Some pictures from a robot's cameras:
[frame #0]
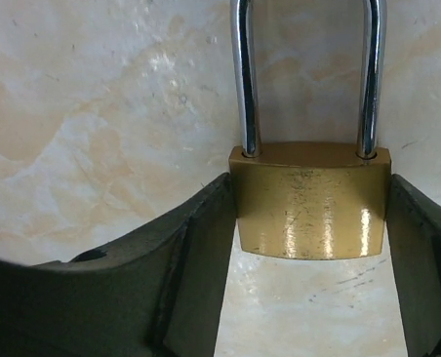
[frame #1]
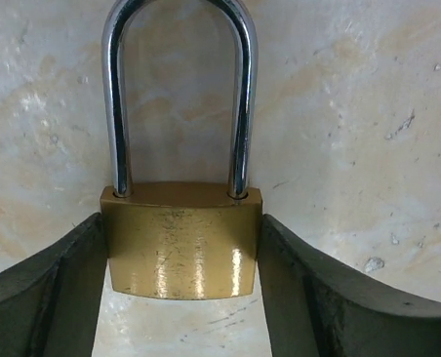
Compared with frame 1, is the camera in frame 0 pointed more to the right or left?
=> Left
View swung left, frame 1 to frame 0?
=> Yes
